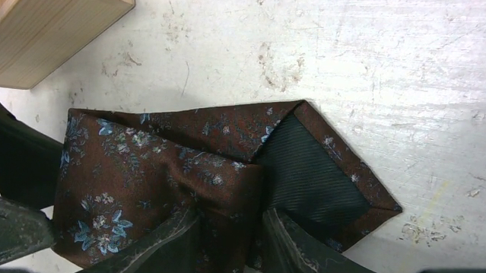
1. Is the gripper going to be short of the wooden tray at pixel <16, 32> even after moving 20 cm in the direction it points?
no
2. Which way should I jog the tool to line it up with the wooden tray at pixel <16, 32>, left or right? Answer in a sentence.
The side of the gripper that the wooden tray at pixel <16, 32> is on is the left.
